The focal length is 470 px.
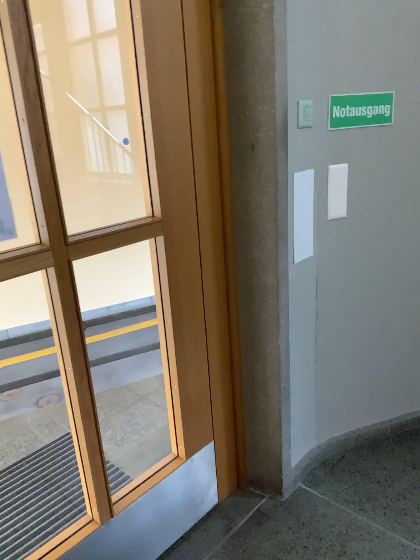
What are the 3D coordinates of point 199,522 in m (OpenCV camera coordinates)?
(-0.04, 0.98, 1.84)

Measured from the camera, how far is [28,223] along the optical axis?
114cm

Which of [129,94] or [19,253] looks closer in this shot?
[19,253]

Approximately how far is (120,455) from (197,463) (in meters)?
0.56

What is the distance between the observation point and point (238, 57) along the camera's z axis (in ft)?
4.69

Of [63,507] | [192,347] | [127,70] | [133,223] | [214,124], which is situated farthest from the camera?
[63,507]

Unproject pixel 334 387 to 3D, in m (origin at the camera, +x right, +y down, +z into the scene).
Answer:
(0.56, 0.51, 2.09)

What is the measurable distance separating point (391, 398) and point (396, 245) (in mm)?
774

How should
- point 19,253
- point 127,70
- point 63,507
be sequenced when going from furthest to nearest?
point 63,507, point 127,70, point 19,253

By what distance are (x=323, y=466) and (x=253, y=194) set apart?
1272 millimetres

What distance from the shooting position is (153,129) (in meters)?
1.35

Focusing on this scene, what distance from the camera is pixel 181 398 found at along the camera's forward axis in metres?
1.65

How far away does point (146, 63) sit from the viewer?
128cm

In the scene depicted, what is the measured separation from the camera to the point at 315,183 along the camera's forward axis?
1.74 meters

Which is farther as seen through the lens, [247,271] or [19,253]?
[247,271]

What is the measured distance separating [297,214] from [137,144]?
68cm

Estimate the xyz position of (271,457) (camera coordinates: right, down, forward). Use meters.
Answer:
(0.25, 0.74, 1.87)

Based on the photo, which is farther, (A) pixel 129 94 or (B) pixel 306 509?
(B) pixel 306 509

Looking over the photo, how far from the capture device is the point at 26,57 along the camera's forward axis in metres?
1.05

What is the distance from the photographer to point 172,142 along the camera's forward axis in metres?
1.41

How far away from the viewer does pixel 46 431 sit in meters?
2.45

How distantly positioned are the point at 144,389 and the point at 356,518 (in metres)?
1.37

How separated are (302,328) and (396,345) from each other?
58cm
